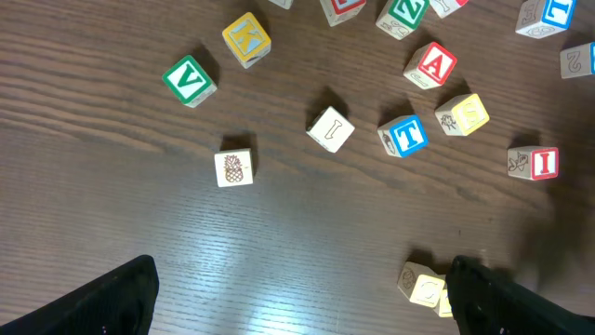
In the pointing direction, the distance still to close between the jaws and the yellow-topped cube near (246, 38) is 201 millimetres.
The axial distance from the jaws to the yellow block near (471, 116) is 204 millimetres.
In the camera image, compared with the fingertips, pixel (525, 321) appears lower.
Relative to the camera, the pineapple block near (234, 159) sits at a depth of 261 millimetres.
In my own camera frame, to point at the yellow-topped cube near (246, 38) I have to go up.
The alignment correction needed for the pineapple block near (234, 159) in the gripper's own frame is 56 millimetres left and 36 millimetres down.
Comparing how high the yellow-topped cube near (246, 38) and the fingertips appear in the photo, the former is higher.
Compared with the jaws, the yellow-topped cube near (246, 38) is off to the left.
